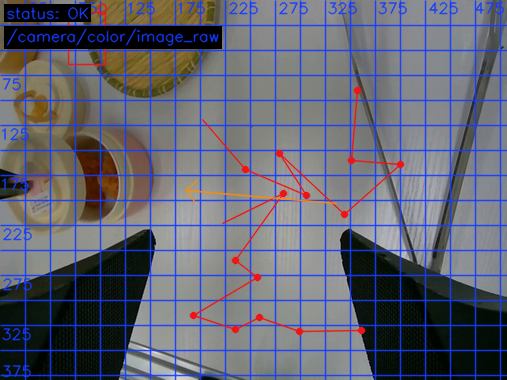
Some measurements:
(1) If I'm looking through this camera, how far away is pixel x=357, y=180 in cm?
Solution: 30.9 cm.
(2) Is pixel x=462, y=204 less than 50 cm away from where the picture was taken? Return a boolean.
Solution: True
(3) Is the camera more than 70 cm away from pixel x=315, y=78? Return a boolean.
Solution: False
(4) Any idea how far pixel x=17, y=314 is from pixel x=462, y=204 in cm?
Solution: 32.3 cm.
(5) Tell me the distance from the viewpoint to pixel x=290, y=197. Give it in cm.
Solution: 33.6 cm.
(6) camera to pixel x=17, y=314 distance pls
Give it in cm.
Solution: 6.4 cm.
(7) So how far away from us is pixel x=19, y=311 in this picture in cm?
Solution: 6.5 cm.
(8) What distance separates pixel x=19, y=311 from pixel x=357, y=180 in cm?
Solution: 29.1 cm.
